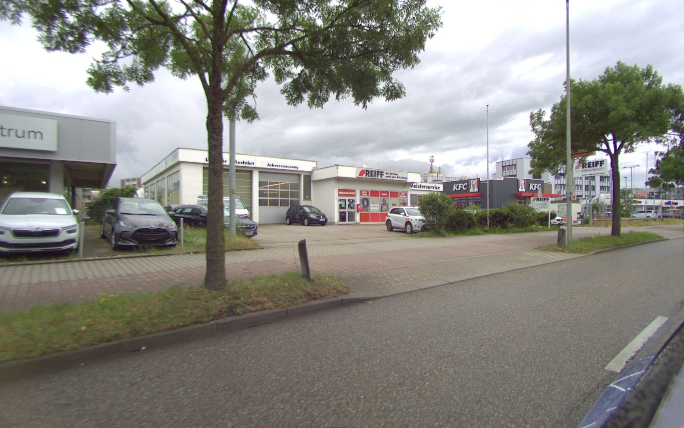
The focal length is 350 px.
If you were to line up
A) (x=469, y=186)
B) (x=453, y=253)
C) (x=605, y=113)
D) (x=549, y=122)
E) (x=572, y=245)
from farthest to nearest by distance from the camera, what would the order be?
(x=469, y=186)
(x=549, y=122)
(x=605, y=113)
(x=572, y=245)
(x=453, y=253)

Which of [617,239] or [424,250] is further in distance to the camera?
[617,239]

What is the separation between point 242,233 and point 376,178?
18.9 metres

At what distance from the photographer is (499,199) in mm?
50896

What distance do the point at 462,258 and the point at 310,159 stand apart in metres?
22.3

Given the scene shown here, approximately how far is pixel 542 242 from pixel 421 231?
5842mm

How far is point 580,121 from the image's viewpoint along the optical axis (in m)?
16.2

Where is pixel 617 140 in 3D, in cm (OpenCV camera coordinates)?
(1420, -338, 1791)

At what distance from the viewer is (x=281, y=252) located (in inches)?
431

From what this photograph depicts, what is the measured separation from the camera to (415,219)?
20.3 m

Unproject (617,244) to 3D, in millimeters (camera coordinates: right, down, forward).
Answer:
(12145, 1432, 15333)

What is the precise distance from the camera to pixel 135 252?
10.1 meters

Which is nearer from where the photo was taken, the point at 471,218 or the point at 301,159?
the point at 471,218

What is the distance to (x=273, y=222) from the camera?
2981 centimetres

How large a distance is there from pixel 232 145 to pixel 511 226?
1940cm

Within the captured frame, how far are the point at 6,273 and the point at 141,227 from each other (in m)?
3.29

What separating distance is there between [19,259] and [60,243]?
2.79 feet

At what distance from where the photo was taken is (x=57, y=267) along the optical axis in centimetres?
796

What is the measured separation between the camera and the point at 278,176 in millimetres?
30096

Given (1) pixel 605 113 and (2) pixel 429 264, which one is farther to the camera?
(1) pixel 605 113

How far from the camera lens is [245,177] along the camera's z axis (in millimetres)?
28448

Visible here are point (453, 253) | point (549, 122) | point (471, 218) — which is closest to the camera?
point (453, 253)

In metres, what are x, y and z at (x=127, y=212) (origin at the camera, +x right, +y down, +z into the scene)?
(-7.14, 0.09, 12.04)
